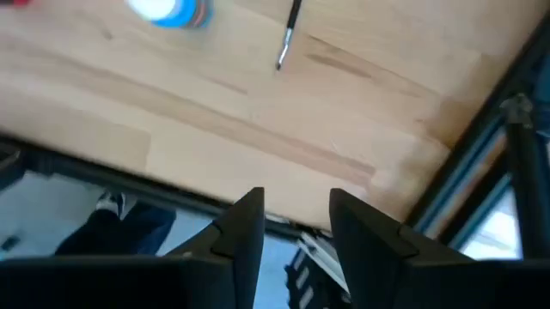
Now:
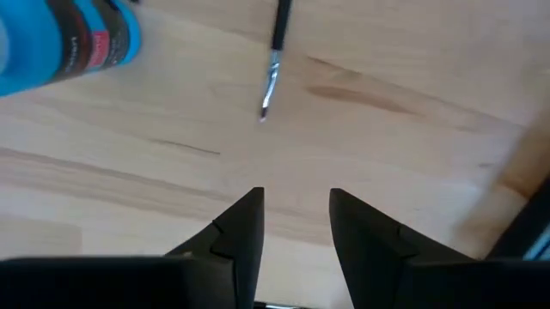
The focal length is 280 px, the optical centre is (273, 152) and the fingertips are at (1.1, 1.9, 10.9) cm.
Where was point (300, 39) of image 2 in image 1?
[305, 24]
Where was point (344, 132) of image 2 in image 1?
[328, 87]
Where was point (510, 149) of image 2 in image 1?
[435, 111]
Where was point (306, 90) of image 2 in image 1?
[305, 56]
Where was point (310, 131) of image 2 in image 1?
[306, 84]
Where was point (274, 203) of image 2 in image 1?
[279, 132]
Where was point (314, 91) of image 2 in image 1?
[310, 57]
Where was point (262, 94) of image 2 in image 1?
[278, 55]
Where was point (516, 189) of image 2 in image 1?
[441, 141]
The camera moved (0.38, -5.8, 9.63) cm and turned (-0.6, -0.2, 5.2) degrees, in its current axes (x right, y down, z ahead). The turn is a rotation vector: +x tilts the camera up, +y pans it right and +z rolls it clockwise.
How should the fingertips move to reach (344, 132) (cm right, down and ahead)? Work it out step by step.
Same point in image 1: (328, 87)
Lens distortion: small
With the camera's turn undone = (328, 87) rotated by (0.6, 0.2, -5.2) degrees = (323, 79)
Disparity in y = 79 - 132 = -53 px
Pixels from centre = 79 - 152 = -73 px
Depth = (focal length × move down - pixels from centre × move ahead) / disparity = (280 × (-5.8) - (-73) × 9.63) / (-53) = (-1624 - (-702.99)) / (-53) = -921.01 / (-53) = 17.4 cm
Right of the camera = (x - centre x) × depth / focal length = (344 - 273) × 17.4 / 280 = 4.4 cm
Down from the camera = (y - centre y) × depth / focal length = (132 - 152) × 17.4 / 280 = -1.2 cm
Offset = (right, down, depth) - fingertips = (4.4, -1.2, 17.4) - (1.1, 1.9, 10.9) = (3.3, -3.1, 6.5) cm
Between the fingers? no
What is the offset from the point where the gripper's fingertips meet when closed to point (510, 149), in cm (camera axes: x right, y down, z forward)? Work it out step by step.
Same point in image 1: (435, 111)
Lens distortion: small
With the camera's turn undone = (435, 111) rotated by (0.6, 0.2, -5.2) degrees = (432, 93)
Disparity in x = 432 - 510 = -78 px
Pixels from centre = 432 - 273 = 159 px
Depth = (focal length × move right - pixels from centre × move ahead) / disparity = (280 × 0.38 - 159 × 9.63) / (-78) = (106.4 - 1531.17) / (-78) = -1424.77 / (-78) = 18.3 cm
Right of the camera ≈ 15.7 cm
Down from the camera ≈ -0.2 cm
Offset = (right, down, depth) - fingertips = (15.7, -0.2, 18.3) - (1.1, 1.9, 10.9) = (14.6, -2.1, 7.4) cm
Between the fingers? no
